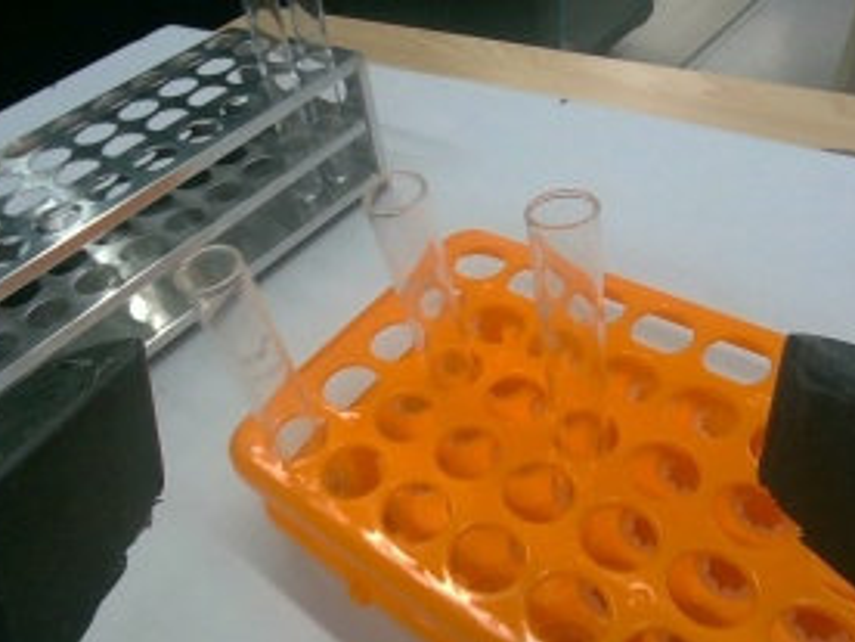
Which side of the image is free of the orange rack seen at (614,584), left or right?
Options: left | right
Answer: left
Which direction of camera yaw, left or right, would take the orange rack seen at (614,584) farther from the middle of the image?
Options: right | left
Answer: left
Would the metal rack seen at (7,271) sit on the left once the photo is rotated through 180 degrees?
Options: yes | no
Answer: no
